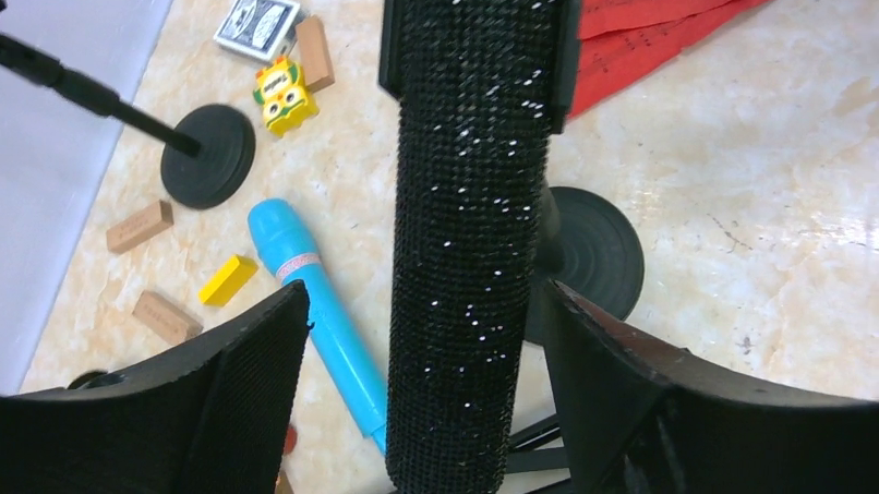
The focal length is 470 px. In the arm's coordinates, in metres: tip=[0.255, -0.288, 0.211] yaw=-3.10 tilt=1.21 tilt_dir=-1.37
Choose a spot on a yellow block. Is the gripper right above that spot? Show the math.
Yellow block: at (241, 267)
Going straight down, the gripper lands at: (537, 341)
Error right in the image ≈ -0.239 m
Error up in the image ≈ 0.068 m
Image right, in the arm's axes = (cos(yaw), sin(yaw)) = (cos(-3.10), sin(-3.10)) = (-0.999, -0.042)
Image up, in the arm's axes = (-sin(yaw), cos(yaw)) = (0.042, -0.999)
Move = error right · image right + error up · image up = -0.239 · (-0.999, -0.042) + 0.068 · (0.042, -0.999) = (0.242, -0.058) m
Goal = tip + move = (0.255, -0.288) + (0.242, -0.058) = (0.497, -0.346) m
Length of the move = √(0.242² + (-0.058)²) = 0.249 m
Lined up (within 0.02 m)? 0.249 ≥ 0.02, so no
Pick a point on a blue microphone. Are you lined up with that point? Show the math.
Blue microphone: at (283, 238)
Going straight down, the gripper lands at: (537, 341)
Error right in the image ≈ -0.181 m
Error up in the image ≈ 0.082 m
Image right, in the arm's axes = (cos(yaw), sin(yaw)) = (cos(-3.10), sin(-3.10)) = (-0.999, -0.042)
Image up, in the arm's axes = (-sin(yaw), cos(yaw)) = (0.042, -0.999)
Move = error right · image right + error up · image up = -0.181 · (-0.999, -0.042) + 0.082 · (0.042, -0.999) = (0.184, -0.074) m
Goal = tip + move = (0.255, -0.288) + (0.184, -0.074) = (0.439, -0.362) m
Length of the move = √(0.184² + (-0.074)²) = 0.198 m
Lined up (within 0.02 m)? 0.198 ≥ 0.02, so no
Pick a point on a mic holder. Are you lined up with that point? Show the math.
Mic holder: at (209, 153)
Going straight down, the gripper lands at: (537, 341)
Error right in the image ≈ -0.291 m
Error up in the image ≈ 0.184 m
Image right, in the arm's axes = (cos(yaw), sin(yaw)) = (cos(-3.10), sin(-3.10)) = (-0.999, -0.042)
Image up, in the arm's axes = (-sin(yaw), cos(yaw)) = (0.042, -0.999)
Move = error right · image right + error up · image up = -0.291 · (-0.999, -0.042) + 0.184 · (0.042, -0.999) = (0.298, -0.172) m
Goal = tip + move = (0.255, -0.288) + (0.298, -0.172) = (0.553, -0.460) m
Length of the move = √(0.298² + (-0.172)²) = 0.344 m
Lined up (within 0.02 m)? 0.344 ≥ 0.02, so no
